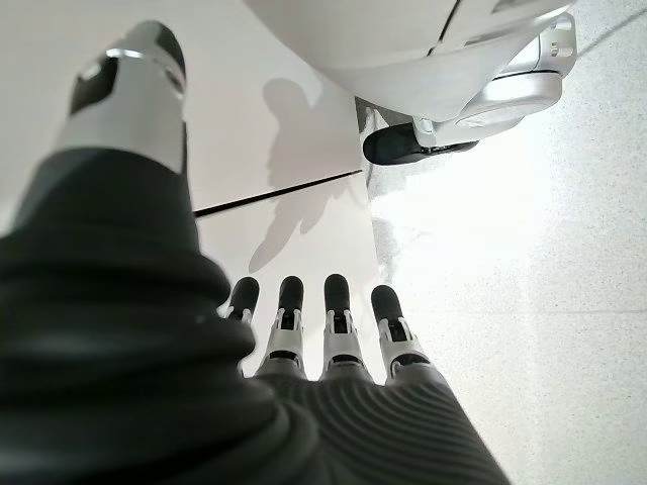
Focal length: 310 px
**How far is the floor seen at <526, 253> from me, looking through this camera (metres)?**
0.581

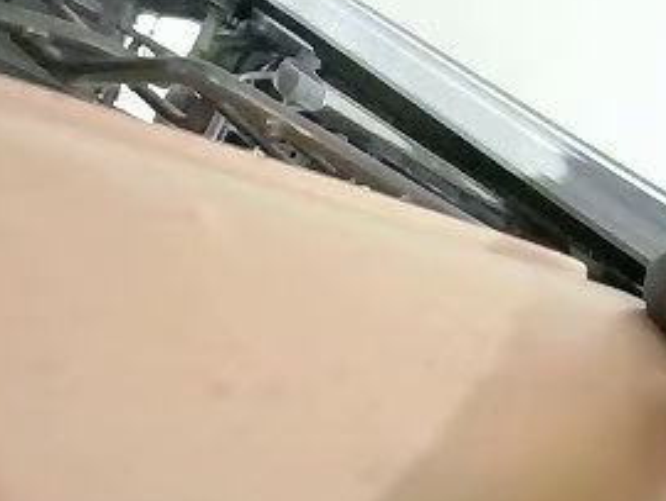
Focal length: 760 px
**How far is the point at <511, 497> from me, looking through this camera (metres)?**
0.087

